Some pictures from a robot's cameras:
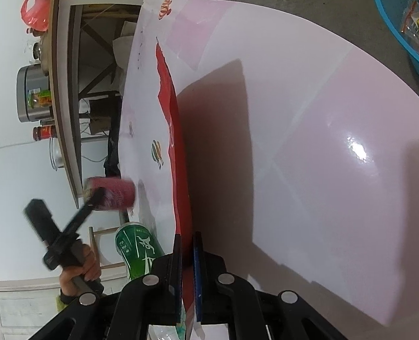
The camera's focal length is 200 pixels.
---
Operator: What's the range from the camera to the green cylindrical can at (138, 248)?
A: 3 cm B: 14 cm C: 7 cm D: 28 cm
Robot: D
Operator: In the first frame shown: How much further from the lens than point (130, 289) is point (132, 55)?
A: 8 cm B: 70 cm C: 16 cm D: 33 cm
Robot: D
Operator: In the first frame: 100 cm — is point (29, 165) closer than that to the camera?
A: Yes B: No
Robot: B
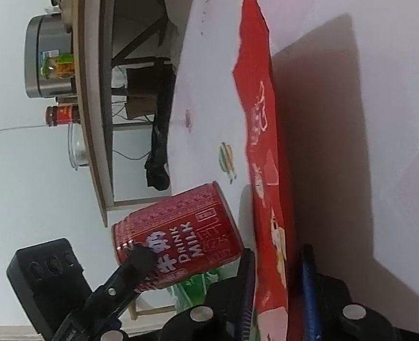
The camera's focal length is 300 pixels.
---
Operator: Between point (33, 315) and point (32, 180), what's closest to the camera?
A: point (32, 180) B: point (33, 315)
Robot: B
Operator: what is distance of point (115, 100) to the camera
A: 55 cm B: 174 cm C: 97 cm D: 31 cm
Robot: B
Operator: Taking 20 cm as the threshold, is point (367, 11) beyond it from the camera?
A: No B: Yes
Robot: A
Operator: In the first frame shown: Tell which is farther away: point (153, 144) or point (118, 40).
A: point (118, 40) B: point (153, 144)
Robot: A
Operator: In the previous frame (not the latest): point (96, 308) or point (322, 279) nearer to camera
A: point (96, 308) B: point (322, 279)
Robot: A
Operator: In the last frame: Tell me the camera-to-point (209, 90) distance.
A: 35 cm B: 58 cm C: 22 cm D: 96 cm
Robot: A
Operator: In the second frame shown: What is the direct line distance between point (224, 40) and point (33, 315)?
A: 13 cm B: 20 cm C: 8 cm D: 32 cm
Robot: D
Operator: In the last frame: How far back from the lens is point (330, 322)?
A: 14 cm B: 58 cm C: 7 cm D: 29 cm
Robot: C
